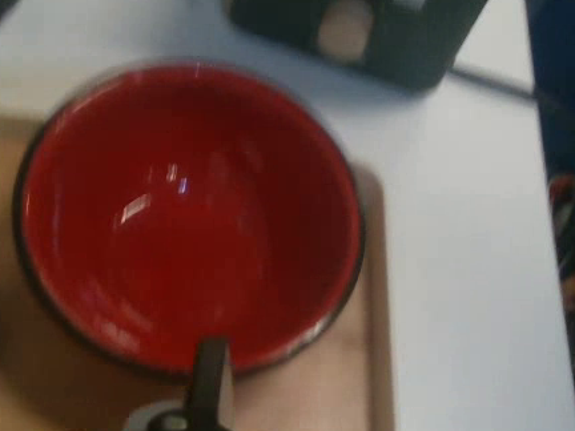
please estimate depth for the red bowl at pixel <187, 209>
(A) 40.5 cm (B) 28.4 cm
(A) 40.5 cm
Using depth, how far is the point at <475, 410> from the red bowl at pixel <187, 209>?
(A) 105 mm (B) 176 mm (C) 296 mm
(B) 176 mm
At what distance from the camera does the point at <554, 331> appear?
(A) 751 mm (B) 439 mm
(B) 439 mm
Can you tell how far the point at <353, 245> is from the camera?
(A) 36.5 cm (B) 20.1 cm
(A) 36.5 cm
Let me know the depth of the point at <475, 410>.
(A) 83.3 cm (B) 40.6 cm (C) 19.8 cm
(B) 40.6 cm
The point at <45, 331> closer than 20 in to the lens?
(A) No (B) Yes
(B) Yes
